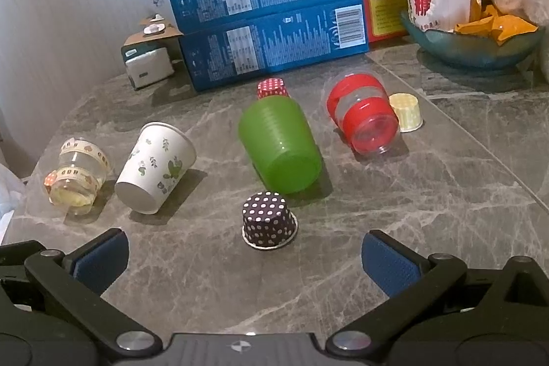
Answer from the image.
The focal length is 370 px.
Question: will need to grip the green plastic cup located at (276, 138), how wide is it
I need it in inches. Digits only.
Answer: 2.5

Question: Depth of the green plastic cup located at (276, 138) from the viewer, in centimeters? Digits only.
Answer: 33.3

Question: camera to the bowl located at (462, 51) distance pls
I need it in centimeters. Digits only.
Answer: 41.2

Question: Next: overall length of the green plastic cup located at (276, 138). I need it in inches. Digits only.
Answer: 3.9

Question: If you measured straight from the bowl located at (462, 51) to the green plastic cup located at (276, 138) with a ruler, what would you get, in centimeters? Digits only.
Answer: 29.4

